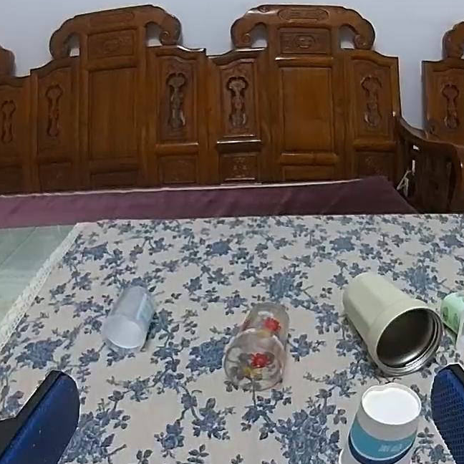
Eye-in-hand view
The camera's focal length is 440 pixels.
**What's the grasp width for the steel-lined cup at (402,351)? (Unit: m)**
Roughly 0.082 metres.

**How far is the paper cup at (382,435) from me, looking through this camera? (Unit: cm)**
Roughly 32.5 centimetres.

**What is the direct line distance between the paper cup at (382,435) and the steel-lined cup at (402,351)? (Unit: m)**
Roughly 0.204 metres.

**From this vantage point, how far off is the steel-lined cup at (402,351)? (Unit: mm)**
Roughly 512 millimetres.

